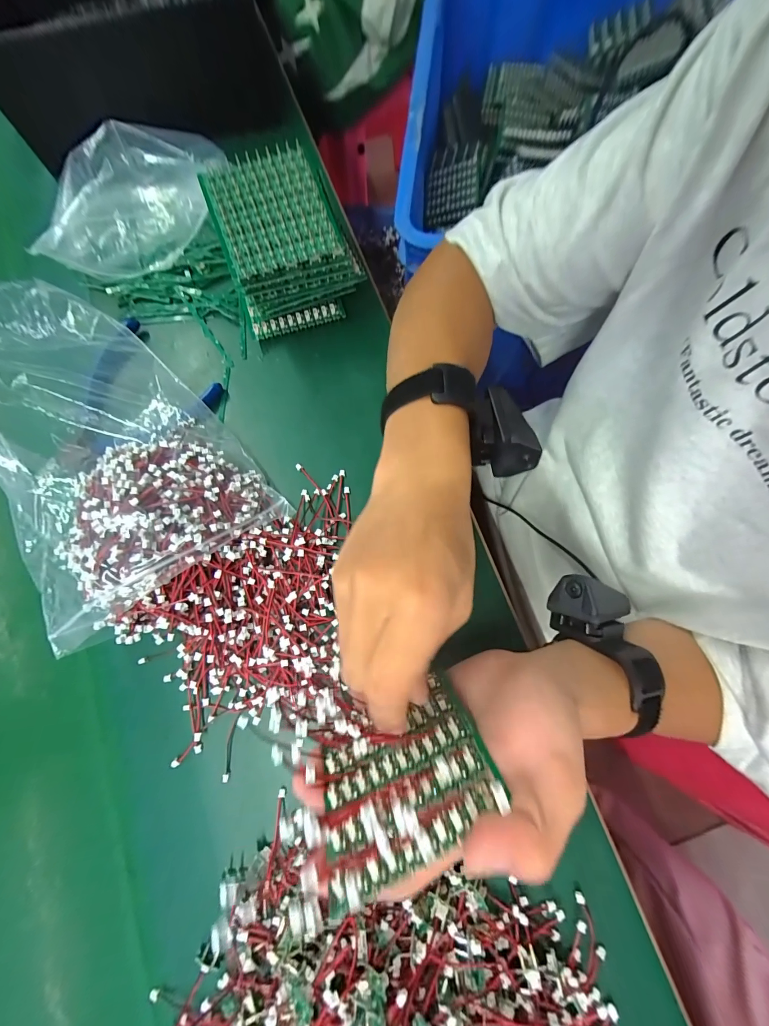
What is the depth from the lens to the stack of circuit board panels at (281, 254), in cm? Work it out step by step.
Edges: (255, 152), (318, 325)
Real size across the line of sight ~ 14.9 cm
Size in pixels = sqrt((318 - 255)**2 + (325 - 152)**2) = 184 px
Focal length ~ 360 px
Distance = focal length * real size / size in pixels = 360 * 14.9 / 184 = 29.2 cm
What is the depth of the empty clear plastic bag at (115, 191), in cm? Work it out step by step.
Edges: (163, 129), (103, 281)
Real size across the line of sight ~ 13.8 cm
Size in pixels = sqrt((163 - 103)**2 + (281 - 129)**2) = 163 px
Distance = focal length * real size / size in pixels = 360 * 13.8 / 163 = 30.5 cm
